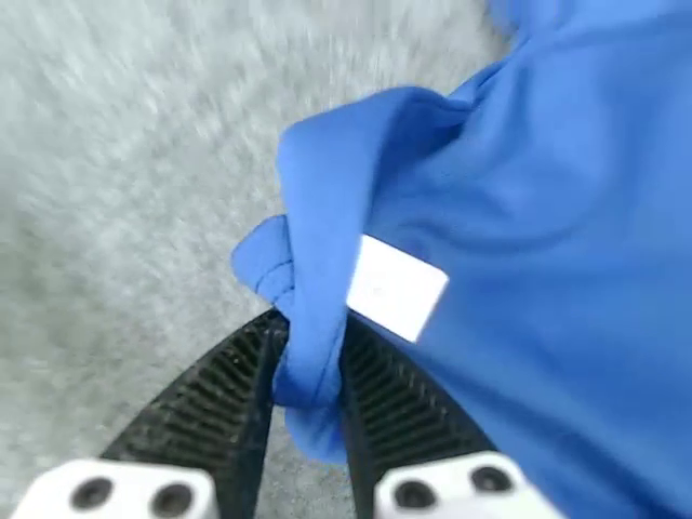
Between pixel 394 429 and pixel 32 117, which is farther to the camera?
pixel 32 117

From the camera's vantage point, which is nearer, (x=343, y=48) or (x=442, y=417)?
(x=442, y=417)

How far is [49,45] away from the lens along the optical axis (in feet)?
0.672

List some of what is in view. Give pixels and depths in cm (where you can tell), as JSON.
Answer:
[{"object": "blue shirt", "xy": [519, 216], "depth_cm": 17.0}, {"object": "white tag", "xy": [396, 287]}]

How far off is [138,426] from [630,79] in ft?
0.620

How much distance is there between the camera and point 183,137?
0.204m

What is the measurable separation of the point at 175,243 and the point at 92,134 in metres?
0.057

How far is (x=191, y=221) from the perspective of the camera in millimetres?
206

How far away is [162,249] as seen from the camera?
0.207 meters

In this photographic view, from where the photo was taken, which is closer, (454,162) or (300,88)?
(454,162)

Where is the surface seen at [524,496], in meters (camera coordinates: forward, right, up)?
(0.074, 0.028, -0.036)

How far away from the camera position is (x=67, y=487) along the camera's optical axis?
7.3cm

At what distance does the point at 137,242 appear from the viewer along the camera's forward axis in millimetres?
207

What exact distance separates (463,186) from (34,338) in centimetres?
18.8

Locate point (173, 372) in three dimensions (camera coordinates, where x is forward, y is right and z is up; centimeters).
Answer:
(20.8, -7.0, -5.0)

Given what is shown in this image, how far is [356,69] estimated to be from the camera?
0.199 metres

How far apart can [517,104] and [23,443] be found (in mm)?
243

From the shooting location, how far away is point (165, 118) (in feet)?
0.670
